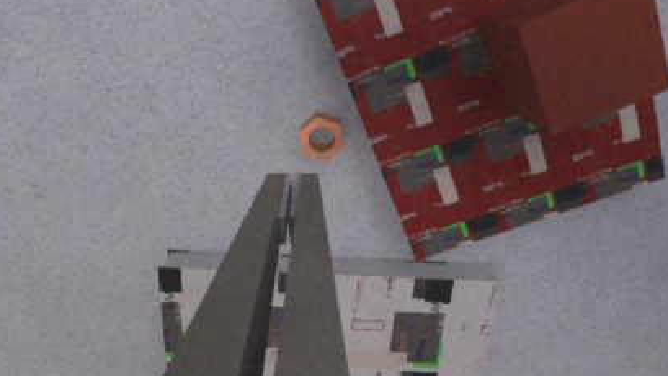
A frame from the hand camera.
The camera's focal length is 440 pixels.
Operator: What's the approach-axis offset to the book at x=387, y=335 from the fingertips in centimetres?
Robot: 9.8
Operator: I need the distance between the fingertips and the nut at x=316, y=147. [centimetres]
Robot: 11.8
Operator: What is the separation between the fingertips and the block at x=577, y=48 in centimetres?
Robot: 13.7
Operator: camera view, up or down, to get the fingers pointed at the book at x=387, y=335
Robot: down
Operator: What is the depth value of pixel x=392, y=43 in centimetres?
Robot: 24.3
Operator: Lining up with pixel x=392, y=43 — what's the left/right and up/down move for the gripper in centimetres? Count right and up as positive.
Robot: +5.0, +3.8
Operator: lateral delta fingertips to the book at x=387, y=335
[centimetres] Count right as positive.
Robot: +5.8
